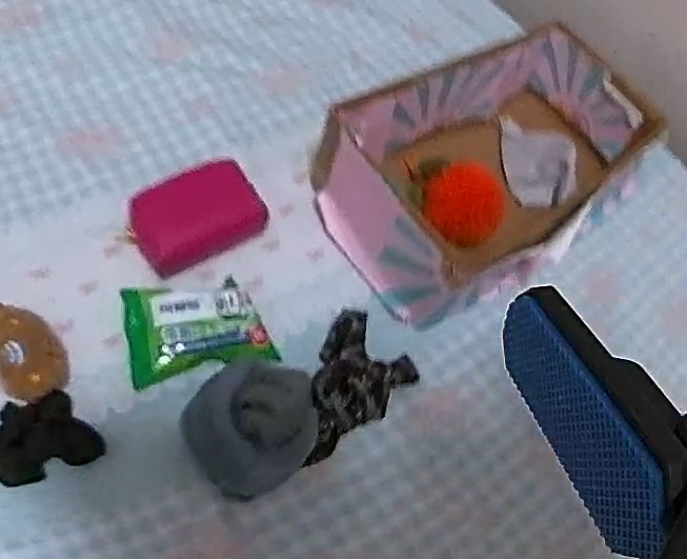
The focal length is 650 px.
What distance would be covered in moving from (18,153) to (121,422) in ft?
0.873

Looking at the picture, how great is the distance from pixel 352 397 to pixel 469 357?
127 mm

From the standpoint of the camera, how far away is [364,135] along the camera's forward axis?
0.561 m

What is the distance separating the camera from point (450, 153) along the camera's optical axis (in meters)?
0.635

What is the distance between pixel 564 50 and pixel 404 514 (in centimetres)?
49.1

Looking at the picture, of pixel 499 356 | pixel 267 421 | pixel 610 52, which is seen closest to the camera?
pixel 267 421

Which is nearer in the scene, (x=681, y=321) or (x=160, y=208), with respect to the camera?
(x=160, y=208)

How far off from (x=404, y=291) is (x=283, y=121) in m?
0.221

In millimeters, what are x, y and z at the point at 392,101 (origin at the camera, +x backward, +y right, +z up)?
(-546, 44, 152)

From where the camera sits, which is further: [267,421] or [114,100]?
[114,100]

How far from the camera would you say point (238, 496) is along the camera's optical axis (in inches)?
18.00

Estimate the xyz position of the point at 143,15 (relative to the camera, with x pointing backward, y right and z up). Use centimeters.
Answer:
(-62.8, -21.3, 28.0)

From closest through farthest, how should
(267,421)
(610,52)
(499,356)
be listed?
(267,421)
(499,356)
(610,52)

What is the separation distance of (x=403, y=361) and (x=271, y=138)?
0.253 m

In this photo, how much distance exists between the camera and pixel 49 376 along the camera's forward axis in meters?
0.429

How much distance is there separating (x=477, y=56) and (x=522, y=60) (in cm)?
9.2

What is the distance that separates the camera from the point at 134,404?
46.8cm

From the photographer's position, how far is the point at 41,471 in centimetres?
41.1

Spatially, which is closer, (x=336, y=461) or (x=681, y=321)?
(x=336, y=461)

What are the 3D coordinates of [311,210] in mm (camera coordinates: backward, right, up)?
(-586, -29, 63)

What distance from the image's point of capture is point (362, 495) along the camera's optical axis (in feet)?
1.587

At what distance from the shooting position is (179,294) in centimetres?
47.4

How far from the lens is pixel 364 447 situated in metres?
0.499
